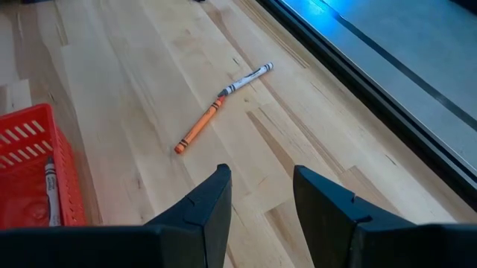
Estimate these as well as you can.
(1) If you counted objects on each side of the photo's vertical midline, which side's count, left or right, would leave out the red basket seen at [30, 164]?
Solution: Right
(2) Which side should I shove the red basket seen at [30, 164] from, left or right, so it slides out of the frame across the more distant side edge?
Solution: Left
